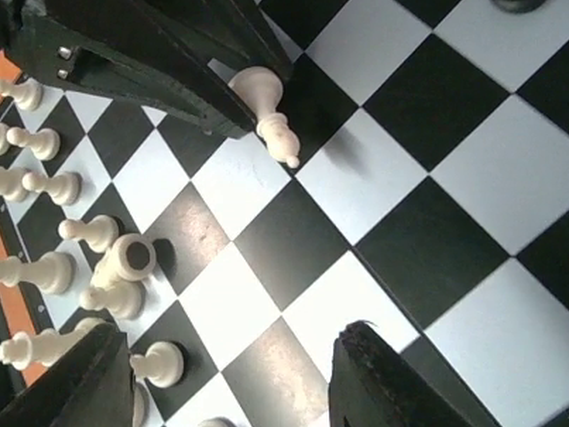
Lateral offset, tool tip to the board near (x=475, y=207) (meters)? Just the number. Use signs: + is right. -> +0.067
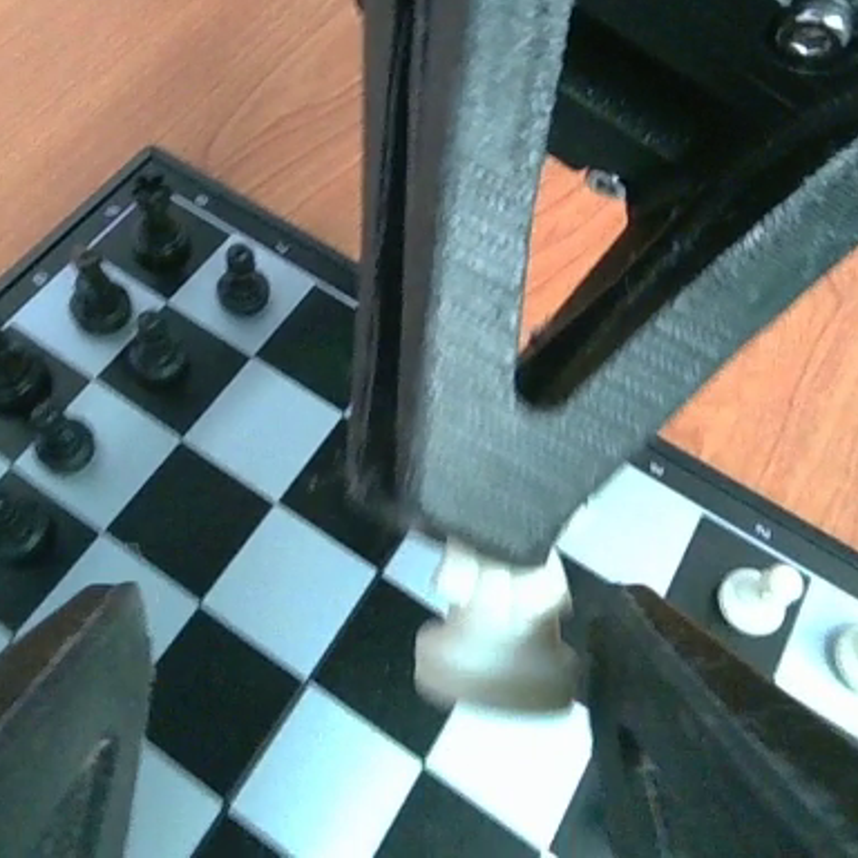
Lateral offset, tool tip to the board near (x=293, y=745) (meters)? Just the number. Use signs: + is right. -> -0.017
